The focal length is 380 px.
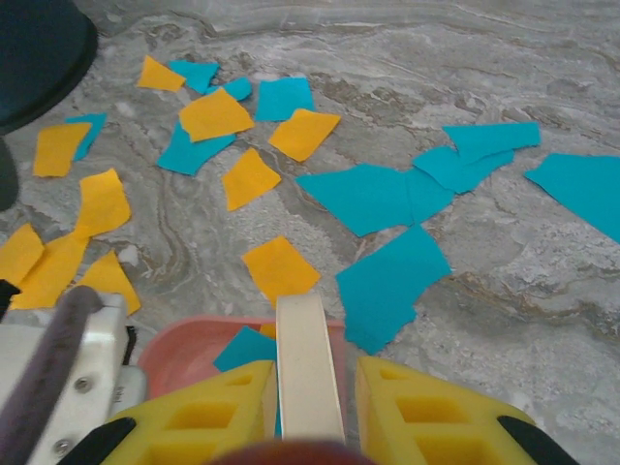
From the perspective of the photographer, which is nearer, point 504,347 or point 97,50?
point 504,347

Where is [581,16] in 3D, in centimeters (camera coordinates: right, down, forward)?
(25.8, -20.6, 35.8)

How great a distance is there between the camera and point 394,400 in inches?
2.71

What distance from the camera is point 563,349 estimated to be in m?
0.233

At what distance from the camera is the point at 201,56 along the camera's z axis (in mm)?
421

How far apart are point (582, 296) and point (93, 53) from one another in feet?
1.799

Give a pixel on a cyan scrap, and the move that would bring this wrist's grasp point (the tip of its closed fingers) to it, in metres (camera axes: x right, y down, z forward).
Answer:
[247,350], offset (-0.043, 0.042, 0.156)

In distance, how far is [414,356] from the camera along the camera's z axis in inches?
9.64

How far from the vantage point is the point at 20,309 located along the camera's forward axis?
30.6 cm

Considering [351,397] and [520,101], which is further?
[520,101]

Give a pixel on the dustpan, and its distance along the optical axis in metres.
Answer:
[194, 344], 0.259 metres

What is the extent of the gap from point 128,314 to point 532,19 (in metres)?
0.454

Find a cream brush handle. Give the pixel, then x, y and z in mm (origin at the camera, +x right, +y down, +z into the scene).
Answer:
(308, 358), at (-1, 53, 158)

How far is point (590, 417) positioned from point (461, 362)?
7.3 centimetres

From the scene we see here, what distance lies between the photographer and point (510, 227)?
10.81 inches

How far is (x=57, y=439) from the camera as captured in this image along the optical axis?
125mm

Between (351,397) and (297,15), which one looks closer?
(351,397)

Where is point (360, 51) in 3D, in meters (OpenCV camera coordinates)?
(0.051, -0.185, 0.384)

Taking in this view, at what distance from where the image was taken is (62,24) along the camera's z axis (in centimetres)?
41.5

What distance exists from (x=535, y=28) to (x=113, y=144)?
0.429 meters
